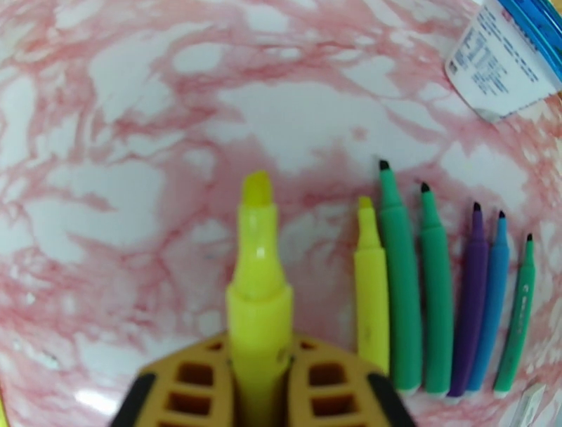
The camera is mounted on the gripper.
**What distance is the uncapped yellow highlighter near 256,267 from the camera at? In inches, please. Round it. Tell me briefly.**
The uncapped yellow highlighter near 256,267 has a depth from the camera of 2 inches.

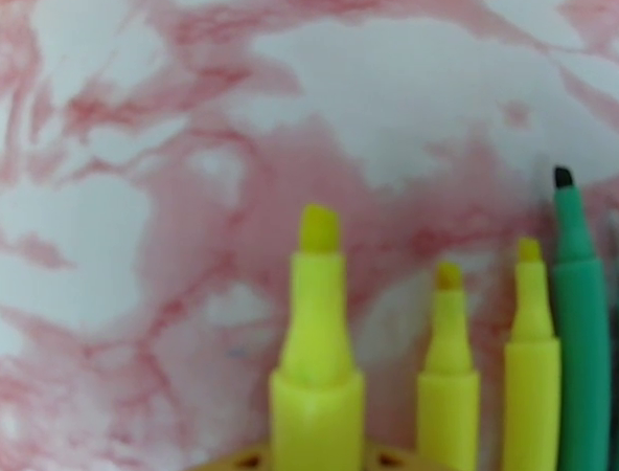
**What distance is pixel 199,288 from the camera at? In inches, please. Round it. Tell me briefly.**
Pixel 199,288 has a depth from the camera of 4 inches.

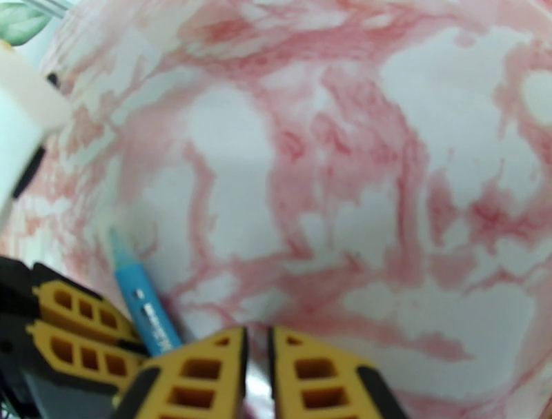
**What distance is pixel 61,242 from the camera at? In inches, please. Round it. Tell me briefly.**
Pixel 61,242 has a depth from the camera of 7 inches.

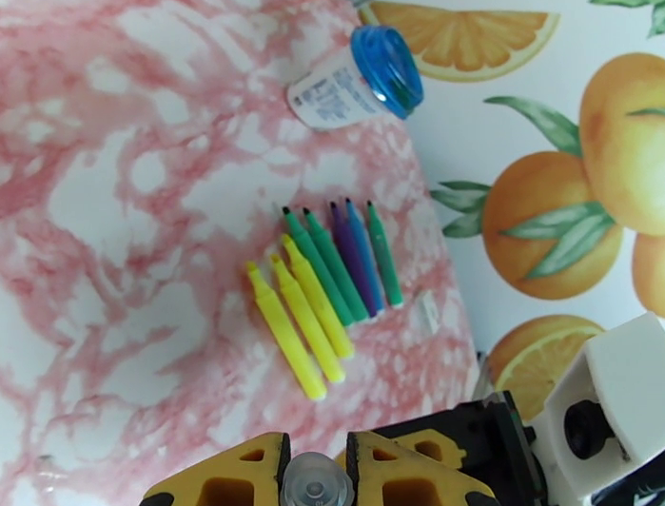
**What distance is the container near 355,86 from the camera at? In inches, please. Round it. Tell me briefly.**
The container near 355,86 has a depth from the camera of 13 inches.

